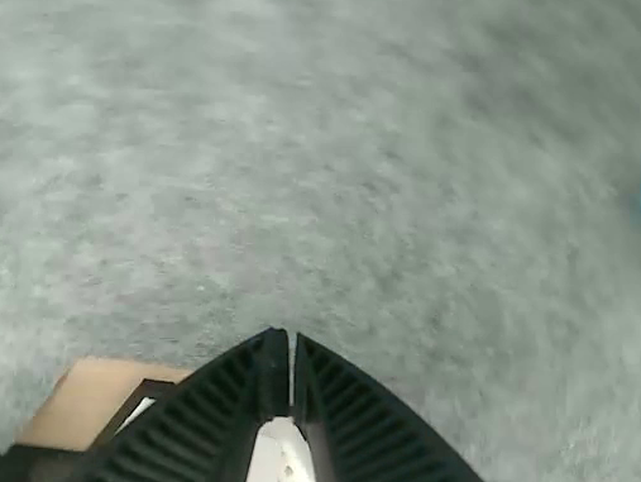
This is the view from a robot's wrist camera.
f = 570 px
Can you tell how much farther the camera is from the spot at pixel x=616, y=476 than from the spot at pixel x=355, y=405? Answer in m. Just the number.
0.140

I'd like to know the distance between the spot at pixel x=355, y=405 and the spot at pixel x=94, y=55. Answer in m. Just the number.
0.141

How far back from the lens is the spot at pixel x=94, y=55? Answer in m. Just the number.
0.183

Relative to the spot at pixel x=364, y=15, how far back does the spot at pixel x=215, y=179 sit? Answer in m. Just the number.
0.027

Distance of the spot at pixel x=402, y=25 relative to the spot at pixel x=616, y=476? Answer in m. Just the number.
0.211

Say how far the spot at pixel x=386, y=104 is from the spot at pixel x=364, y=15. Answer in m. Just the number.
0.027

